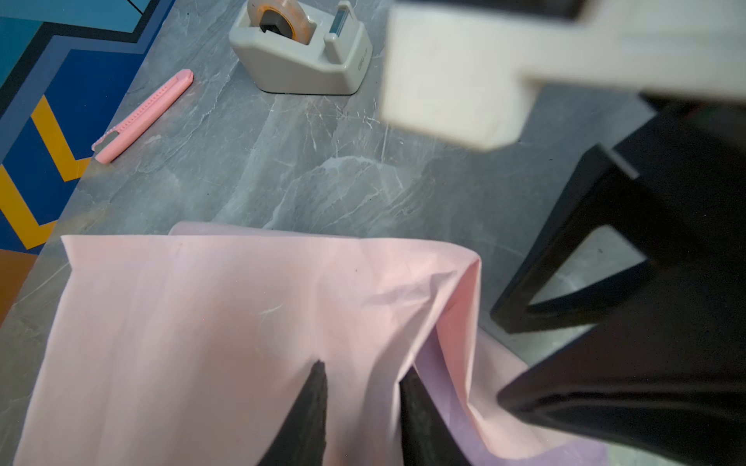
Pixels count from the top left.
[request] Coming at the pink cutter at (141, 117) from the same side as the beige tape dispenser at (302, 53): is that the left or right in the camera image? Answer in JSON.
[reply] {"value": "right"}
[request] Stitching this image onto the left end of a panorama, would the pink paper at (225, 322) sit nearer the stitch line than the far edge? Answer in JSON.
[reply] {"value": "no"}
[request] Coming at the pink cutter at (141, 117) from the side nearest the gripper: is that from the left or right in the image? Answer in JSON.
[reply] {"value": "right"}
